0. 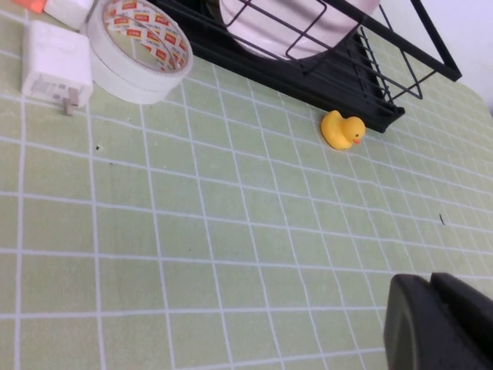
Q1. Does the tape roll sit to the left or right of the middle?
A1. left

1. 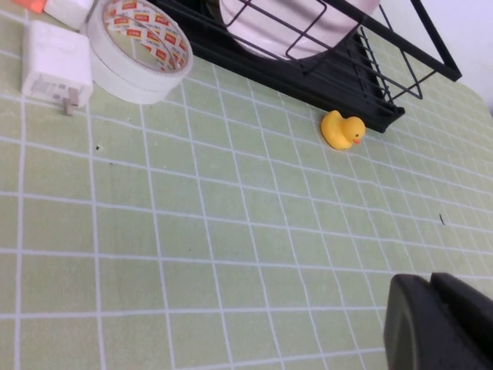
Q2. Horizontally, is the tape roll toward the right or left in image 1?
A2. left

